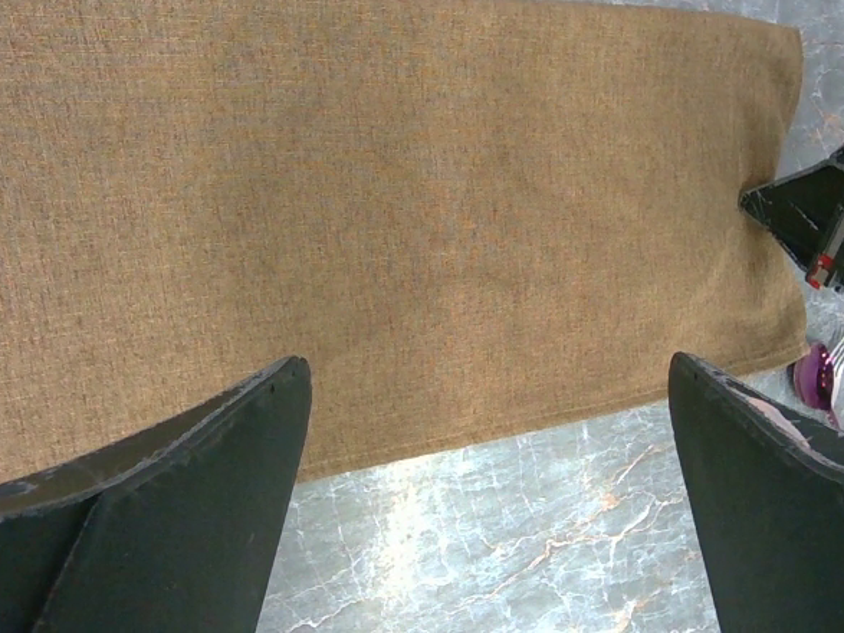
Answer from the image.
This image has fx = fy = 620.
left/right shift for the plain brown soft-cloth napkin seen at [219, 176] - Left 12 cm.
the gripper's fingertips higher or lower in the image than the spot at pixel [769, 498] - Higher.
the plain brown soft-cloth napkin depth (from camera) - 28 cm.
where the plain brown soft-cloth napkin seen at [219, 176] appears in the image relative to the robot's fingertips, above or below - Above.
